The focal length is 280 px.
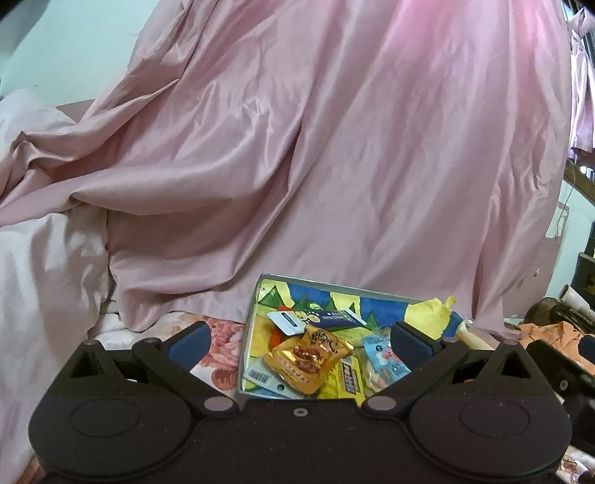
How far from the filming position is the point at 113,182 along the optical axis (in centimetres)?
22.8

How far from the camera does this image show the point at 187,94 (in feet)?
1.182

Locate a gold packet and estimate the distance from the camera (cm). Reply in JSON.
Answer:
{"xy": [309, 357], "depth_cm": 27.2}

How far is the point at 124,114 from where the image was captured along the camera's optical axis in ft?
0.986

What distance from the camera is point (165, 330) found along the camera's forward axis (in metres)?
0.298

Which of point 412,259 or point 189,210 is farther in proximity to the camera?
point 412,259

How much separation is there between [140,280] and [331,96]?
36.9 cm

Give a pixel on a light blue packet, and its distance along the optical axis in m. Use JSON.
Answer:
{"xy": [383, 359], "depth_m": 0.290}

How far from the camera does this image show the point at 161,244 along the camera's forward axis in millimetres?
350

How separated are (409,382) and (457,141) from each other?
51.6 centimetres

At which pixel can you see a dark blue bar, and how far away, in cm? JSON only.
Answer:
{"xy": [335, 317], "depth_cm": 38.2}

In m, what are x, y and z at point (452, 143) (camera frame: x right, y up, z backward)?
(0.284, 0.213, -0.433)

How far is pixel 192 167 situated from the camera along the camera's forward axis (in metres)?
0.285

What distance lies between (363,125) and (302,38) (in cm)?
21.1

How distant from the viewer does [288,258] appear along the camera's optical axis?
1.685 ft

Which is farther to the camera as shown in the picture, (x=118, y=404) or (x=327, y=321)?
(x=327, y=321)

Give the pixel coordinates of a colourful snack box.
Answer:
[257, 294]

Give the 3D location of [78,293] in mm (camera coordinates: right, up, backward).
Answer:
(-251, -41, -239)

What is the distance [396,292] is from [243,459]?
55.3 cm

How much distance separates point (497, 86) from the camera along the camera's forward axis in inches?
15.07

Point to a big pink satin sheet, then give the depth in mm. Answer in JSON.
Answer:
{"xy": [335, 168], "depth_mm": 505}

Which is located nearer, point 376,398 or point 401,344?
point 376,398
